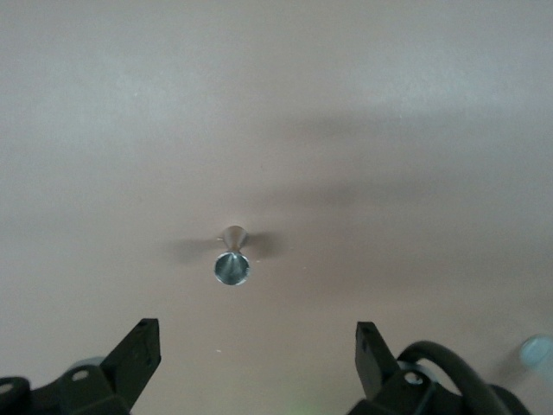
- distant one of the point at (435, 245), the jigger @ (232, 258): The point at (435, 245)
- Euclidean the jigger @ (232, 258)–the point at (396, 188): 298 mm
- front-most of the point at (123, 388), the point at (83, 126): The point at (123, 388)
- direct distance the point at (435, 245)–the point at (35, 358): 737 mm
- the point at (54, 21) observed depth: 443 mm
- the point at (396, 188) camera distance: 559 mm
